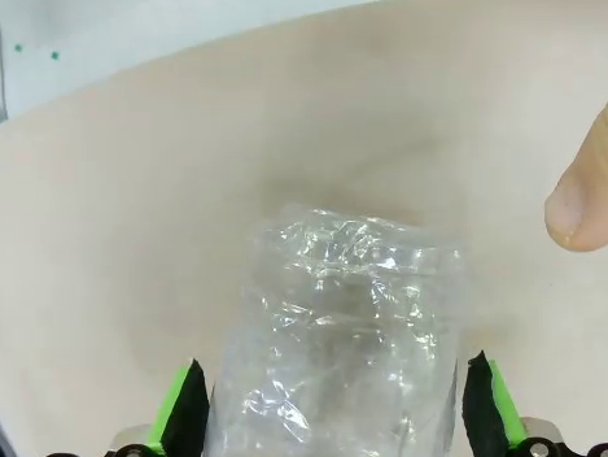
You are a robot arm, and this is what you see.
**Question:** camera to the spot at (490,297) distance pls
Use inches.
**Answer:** Approximately 5.9 inches.

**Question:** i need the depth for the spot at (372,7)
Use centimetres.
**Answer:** I'd estimate 13.3 centimetres.

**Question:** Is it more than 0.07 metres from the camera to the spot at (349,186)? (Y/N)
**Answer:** Y

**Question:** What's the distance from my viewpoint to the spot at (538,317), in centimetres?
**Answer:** I'd estimate 15.0 centimetres.

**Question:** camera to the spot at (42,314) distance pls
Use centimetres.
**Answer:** About 17.5 centimetres.

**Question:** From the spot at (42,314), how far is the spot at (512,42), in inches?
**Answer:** Approximately 8.0 inches.

